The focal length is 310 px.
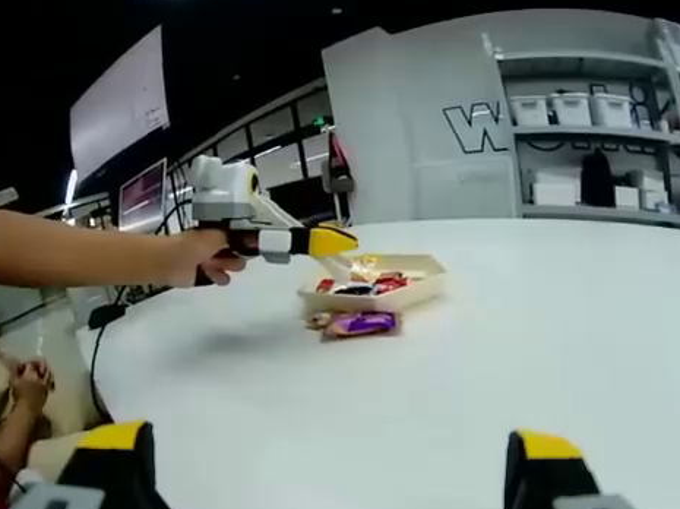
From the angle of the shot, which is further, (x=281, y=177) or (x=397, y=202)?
(x=281, y=177)

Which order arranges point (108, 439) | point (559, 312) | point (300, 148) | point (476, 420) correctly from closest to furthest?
point (108, 439)
point (476, 420)
point (559, 312)
point (300, 148)

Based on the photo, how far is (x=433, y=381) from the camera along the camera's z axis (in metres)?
0.219

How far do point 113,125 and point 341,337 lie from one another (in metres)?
0.952

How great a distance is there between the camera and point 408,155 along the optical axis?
258.0 centimetres

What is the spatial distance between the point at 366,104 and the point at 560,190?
5.985 feet

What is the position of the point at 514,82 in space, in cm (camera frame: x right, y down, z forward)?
(143.7, -146.7, 195.5)

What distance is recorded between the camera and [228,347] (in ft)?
1.095

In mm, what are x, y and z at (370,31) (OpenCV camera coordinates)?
(320, -2187, 2398)

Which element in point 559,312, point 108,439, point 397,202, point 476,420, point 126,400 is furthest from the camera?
point 397,202

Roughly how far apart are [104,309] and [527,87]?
2926mm

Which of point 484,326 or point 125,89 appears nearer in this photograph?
point 484,326

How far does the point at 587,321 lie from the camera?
0.809ft

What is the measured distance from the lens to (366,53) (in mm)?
2482

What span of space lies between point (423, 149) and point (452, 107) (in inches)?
19.38

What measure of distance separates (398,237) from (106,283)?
30.93 inches

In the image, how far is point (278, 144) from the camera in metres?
3.914

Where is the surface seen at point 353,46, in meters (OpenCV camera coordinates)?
(0.152, -2.062, 2.510)

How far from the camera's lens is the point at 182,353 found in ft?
1.077

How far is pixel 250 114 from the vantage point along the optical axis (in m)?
3.991

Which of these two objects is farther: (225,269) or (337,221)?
(337,221)

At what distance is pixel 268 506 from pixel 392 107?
2870 millimetres

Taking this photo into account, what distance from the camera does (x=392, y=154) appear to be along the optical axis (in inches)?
103.80
